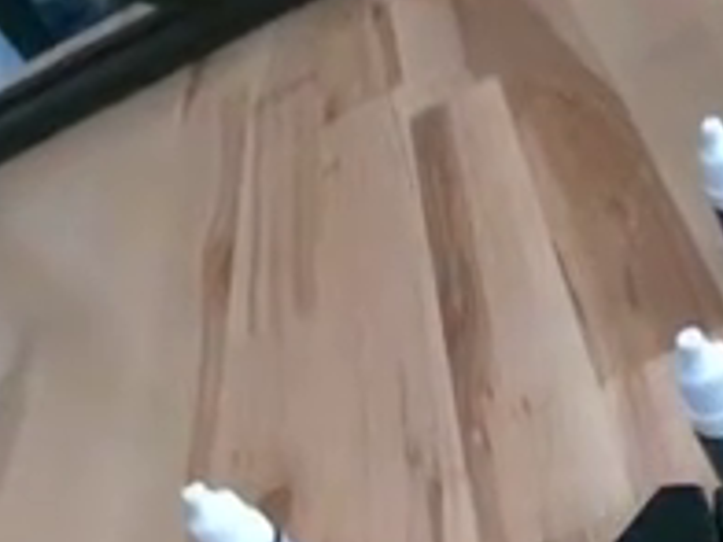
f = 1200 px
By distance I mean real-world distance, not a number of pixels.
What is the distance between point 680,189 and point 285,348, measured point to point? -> 15.4 cm
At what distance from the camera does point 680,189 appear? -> 39.5 cm
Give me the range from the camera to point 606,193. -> 41.7 cm
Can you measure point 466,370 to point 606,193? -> 8.7 cm
